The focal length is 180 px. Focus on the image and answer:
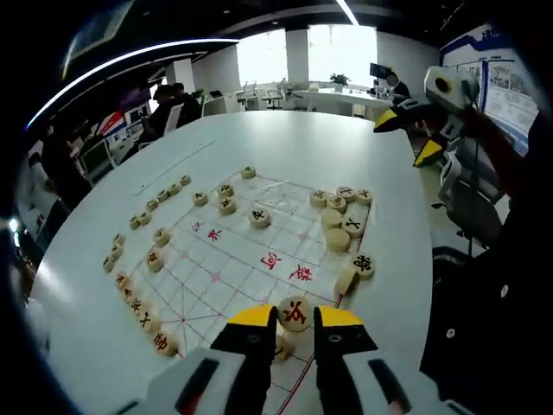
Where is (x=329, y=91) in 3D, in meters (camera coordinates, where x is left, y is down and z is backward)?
(-0.533, -1.766, -1.924)

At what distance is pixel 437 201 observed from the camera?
4.440ft

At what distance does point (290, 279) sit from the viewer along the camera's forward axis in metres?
0.173

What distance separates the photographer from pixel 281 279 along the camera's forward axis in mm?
174

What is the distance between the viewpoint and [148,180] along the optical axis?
0.368 m

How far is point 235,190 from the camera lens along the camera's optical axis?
0.938 feet

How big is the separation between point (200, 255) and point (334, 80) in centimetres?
315.7

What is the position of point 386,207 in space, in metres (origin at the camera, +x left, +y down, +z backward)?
(-0.142, -0.022, -0.239)

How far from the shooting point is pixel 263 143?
1.410ft

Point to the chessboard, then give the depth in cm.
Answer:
[242, 259], 19.3 cm

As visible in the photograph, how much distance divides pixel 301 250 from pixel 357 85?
449.9cm

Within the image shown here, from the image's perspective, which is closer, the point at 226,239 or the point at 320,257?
the point at 320,257

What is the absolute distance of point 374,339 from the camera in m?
0.124

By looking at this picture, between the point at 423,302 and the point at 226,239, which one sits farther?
the point at 226,239

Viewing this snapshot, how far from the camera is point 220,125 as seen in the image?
2.124 feet

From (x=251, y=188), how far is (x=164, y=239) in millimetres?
156

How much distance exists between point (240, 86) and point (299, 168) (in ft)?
17.843

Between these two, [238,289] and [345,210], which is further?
[345,210]
